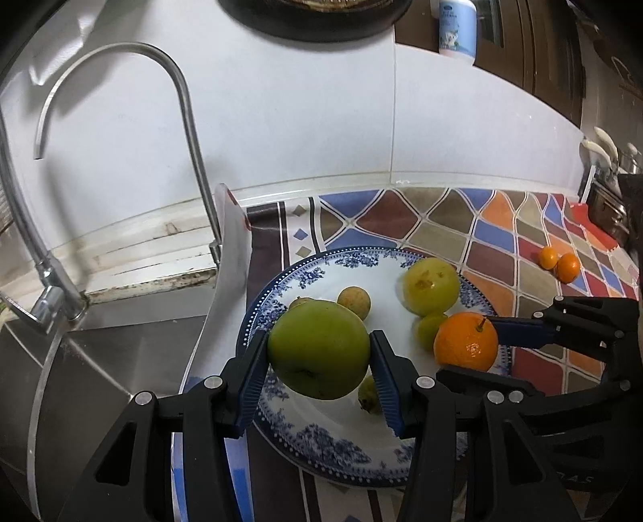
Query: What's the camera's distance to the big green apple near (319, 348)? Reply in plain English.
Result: The distance between the lens and the big green apple near (319, 348) is 9.6 centimeters.
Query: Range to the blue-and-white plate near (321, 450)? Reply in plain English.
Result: In this image, the depth of the blue-and-white plate near (321, 450) is roughly 11.6 centimeters.
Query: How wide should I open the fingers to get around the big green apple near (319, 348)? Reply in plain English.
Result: Edge to edge, the big green apple near (319, 348) spans 4.5 centimeters.
